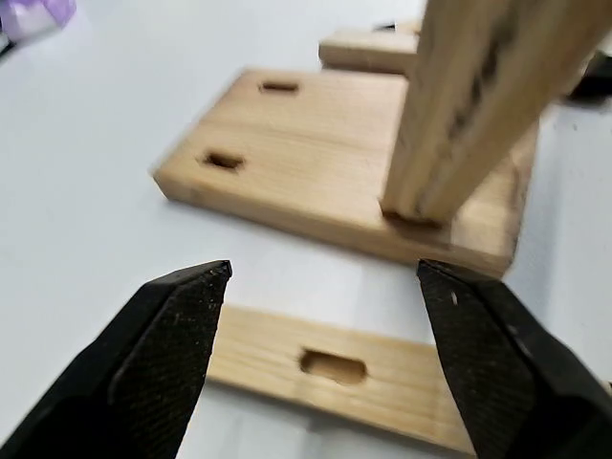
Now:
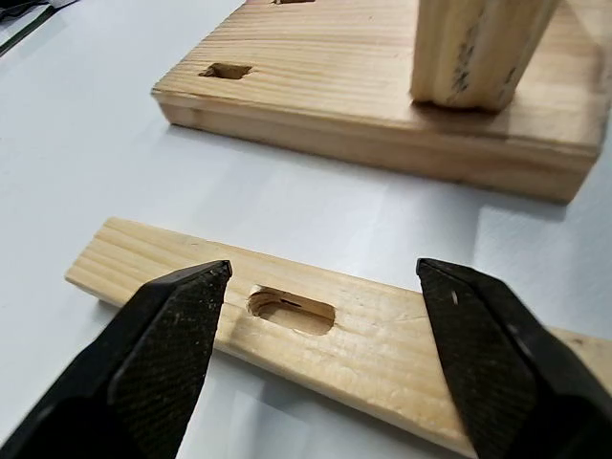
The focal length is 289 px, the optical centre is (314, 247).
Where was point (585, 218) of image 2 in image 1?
hidden
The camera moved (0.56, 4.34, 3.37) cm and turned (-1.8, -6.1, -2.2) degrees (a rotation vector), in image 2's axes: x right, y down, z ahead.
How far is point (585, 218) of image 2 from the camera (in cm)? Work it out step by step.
Match in image 1: hidden, so can't triangulate
Depth ≈ 12.0 cm
